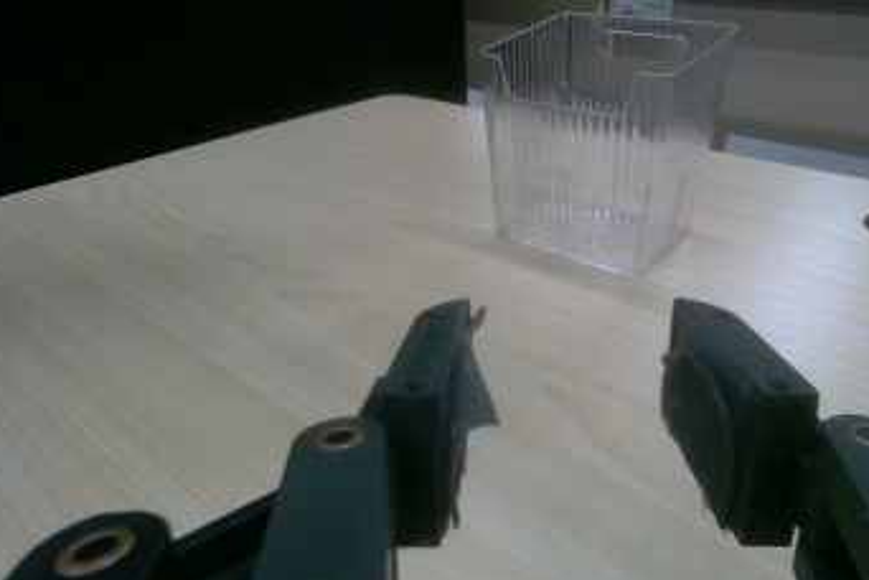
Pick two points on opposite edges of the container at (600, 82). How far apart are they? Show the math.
True size ≈ 11.9 cm
Opposite edges: (488, 136), (704, 150)
Size in pixels = √((704 − 488)² + (150 − 136)²) = 216 px
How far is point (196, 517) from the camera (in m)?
0.18
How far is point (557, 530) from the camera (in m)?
0.17
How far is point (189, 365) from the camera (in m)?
0.24
